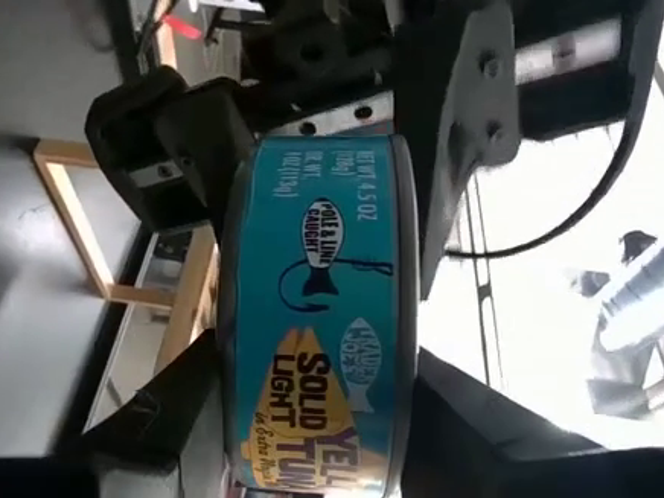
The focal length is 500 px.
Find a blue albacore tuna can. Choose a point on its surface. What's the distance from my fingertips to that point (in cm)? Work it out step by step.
Where the fingertips would meet: pixel (310, 358), depth ≈ 10.9 cm
Blue albacore tuna can: pixel (317, 299), depth ≈ 8.6 cm
Ahead = object depth − fingertip depth = 8.6 − 10.9 = -2.3 cm
Right of the fingertips ≈ -0.1 cm
Down from the fingertips ≈ -1.4 cm
Distance = √(ahead² + right² + down²) = √((-2.3)² + (-0.1)² + (-1.4)²) = 2.7 cm
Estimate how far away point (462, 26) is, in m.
0.129
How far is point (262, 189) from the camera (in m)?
0.094
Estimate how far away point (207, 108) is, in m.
0.163
